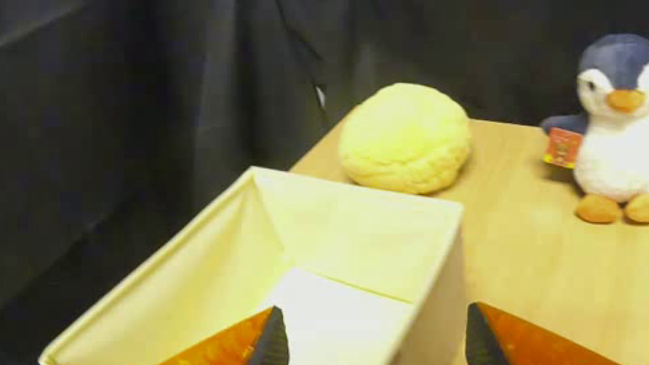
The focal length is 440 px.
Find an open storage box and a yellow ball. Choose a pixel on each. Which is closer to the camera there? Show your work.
Open storage box: at (373, 245), depth: about 35.2 cm
Yellow ball: at (406, 138), depth: about 49.4 cm
Compare the depths: 35.2 < 49.4
Answer: open storage box
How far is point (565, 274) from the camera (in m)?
0.394
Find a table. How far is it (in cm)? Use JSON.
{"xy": [573, 290], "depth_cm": 37.4}
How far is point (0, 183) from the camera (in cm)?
48.1
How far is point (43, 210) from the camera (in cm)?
55.4
